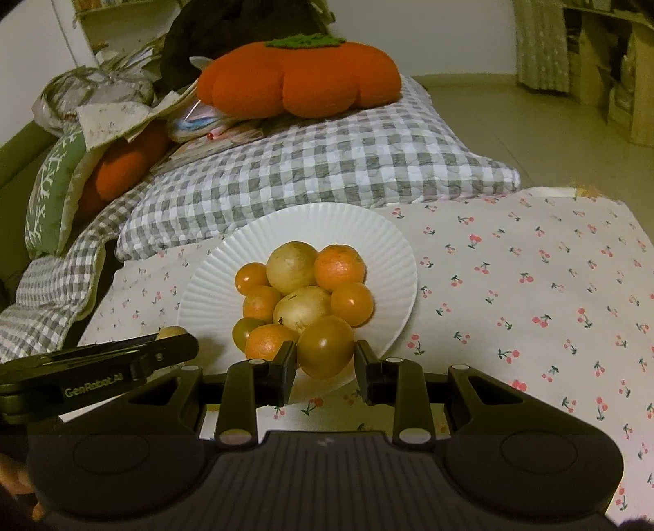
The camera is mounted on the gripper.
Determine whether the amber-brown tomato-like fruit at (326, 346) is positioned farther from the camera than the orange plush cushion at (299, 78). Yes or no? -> no
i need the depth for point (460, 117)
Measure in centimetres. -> About 136.6 cm from the camera.
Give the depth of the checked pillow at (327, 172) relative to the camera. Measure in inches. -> I'd estimate 13.9 in.
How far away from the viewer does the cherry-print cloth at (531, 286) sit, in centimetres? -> The camera is 22.7 cm from the cherry-print cloth at (531, 286).
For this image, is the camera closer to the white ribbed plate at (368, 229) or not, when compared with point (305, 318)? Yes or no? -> no
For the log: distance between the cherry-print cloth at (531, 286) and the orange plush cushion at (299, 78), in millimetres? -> The distance is about 399 mm.
